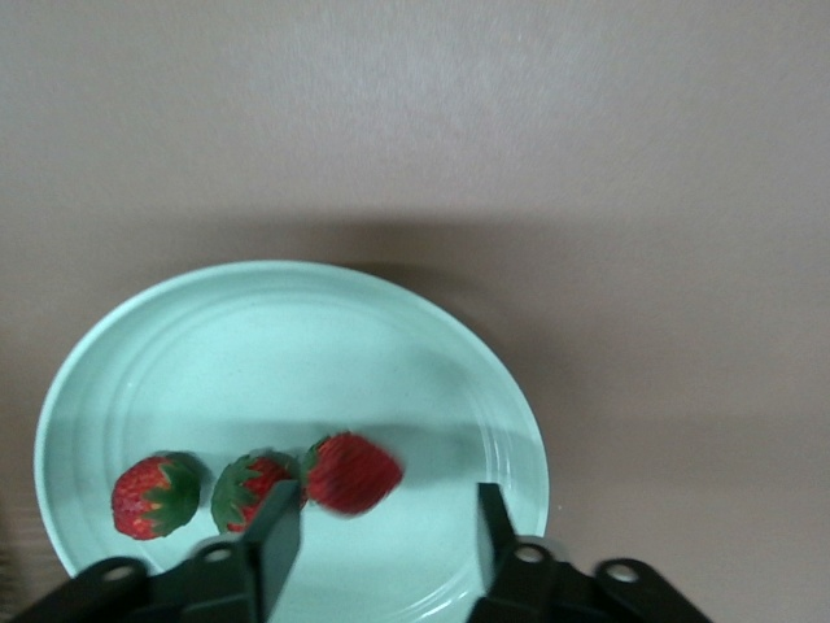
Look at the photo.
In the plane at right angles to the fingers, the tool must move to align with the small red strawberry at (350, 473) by 0.6 inches left and 0.2 inches up.
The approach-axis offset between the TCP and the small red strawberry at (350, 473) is 0.7 inches.
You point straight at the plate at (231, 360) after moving 2.5 inches left and 1.6 inches up.
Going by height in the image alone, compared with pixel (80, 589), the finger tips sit higher.
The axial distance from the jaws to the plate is 1.6 inches.
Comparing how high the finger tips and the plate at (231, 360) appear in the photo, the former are lower.
